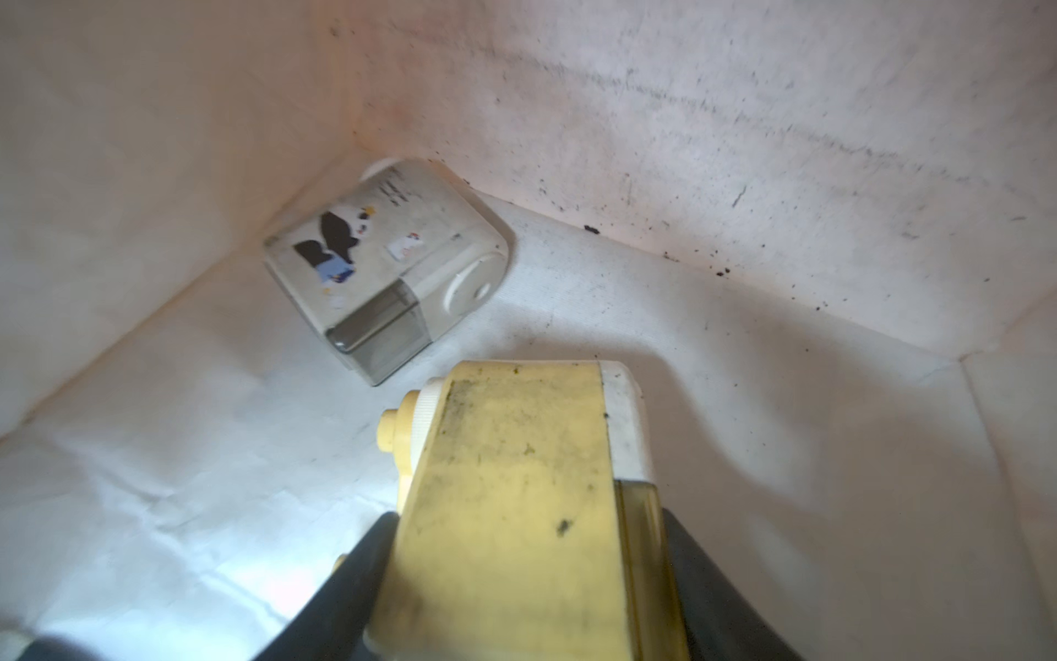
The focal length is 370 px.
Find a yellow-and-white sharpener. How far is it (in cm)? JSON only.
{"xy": [530, 460], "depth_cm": 8.5}
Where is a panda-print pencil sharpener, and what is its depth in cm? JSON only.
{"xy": [387, 265], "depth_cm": 14.2}
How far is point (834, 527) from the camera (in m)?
0.147
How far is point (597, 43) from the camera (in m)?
0.150
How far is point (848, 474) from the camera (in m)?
0.155
